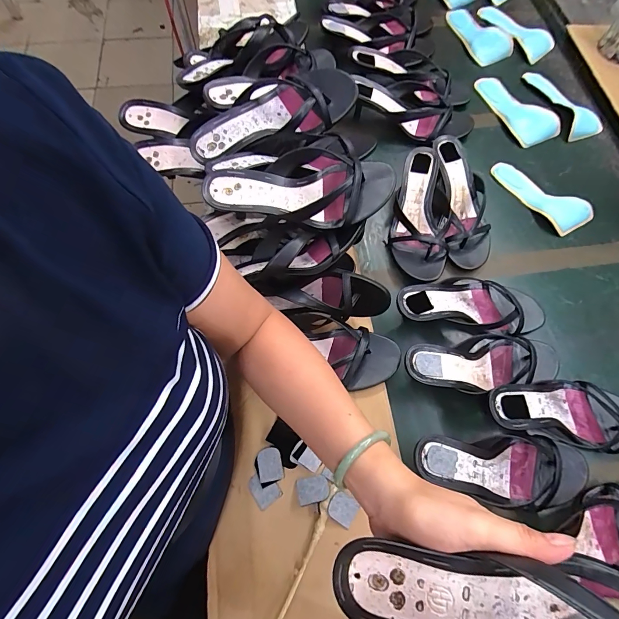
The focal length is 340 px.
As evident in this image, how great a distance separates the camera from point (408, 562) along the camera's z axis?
0.735 feet

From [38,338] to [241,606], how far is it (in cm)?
40.4

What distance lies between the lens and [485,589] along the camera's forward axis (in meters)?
0.217

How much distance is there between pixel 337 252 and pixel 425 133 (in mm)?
429

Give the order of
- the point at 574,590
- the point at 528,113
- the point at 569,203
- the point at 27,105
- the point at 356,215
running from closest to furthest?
the point at 27,105 < the point at 574,590 < the point at 356,215 < the point at 569,203 < the point at 528,113

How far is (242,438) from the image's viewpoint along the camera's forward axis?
1.487 feet

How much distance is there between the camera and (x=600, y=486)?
1.490 ft

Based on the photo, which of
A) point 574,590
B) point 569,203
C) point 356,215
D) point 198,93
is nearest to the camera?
point 574,590

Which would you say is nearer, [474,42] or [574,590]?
[574,590]

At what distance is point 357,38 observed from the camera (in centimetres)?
74.9

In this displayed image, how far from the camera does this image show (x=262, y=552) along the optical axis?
40.1 centimetres

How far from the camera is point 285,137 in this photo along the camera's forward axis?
0.496 metres

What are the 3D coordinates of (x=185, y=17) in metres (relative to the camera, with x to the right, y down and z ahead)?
(-0.402, -0.947, 1.119)

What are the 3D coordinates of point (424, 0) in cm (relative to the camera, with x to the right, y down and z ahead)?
(29.3, -78.9, 88.1)

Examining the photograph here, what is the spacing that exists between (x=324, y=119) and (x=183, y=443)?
44.7 centimetres

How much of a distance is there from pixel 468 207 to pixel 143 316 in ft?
1.915

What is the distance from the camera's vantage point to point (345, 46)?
2.397ft

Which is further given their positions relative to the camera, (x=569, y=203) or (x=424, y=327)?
(x=569, y=203)

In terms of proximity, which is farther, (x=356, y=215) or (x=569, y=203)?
(x=569, y=203)

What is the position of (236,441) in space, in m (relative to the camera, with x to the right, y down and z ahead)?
(-0.096, 0.174, 0.455)

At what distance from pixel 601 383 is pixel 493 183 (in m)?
0.391

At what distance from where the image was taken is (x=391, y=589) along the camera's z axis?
22.6 centimetres

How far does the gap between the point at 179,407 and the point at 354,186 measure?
330 millimetres
